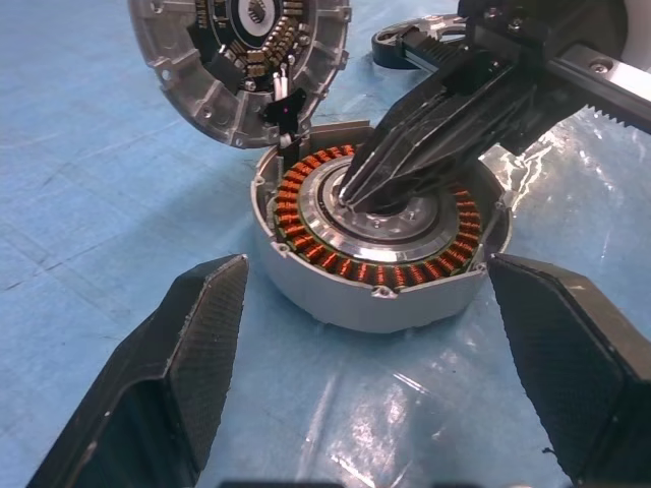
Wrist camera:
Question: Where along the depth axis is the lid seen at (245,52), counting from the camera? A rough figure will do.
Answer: 5 inches

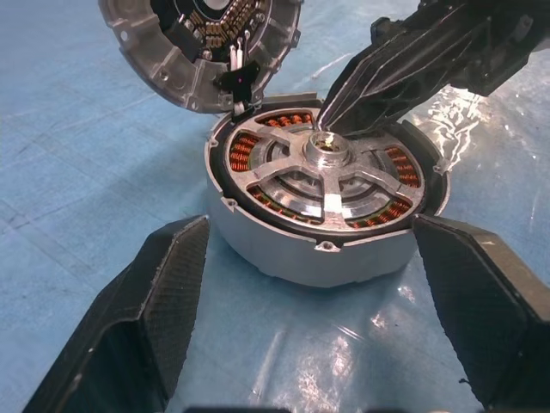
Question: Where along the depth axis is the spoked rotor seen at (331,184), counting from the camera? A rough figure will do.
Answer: 5 inches

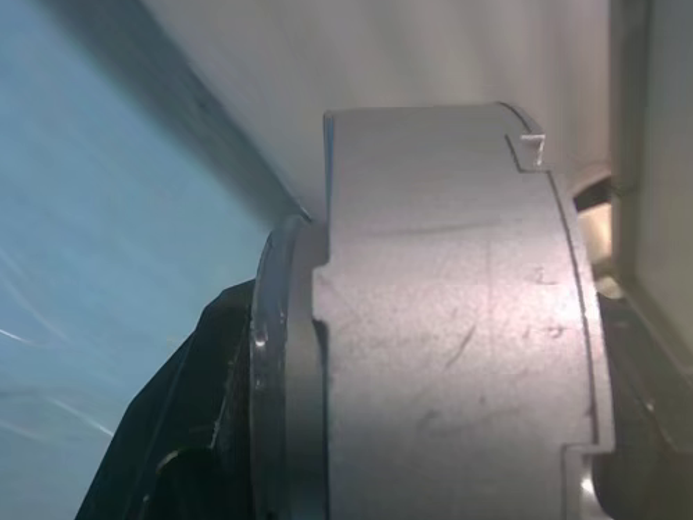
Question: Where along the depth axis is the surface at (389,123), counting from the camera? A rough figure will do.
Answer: 3 inches

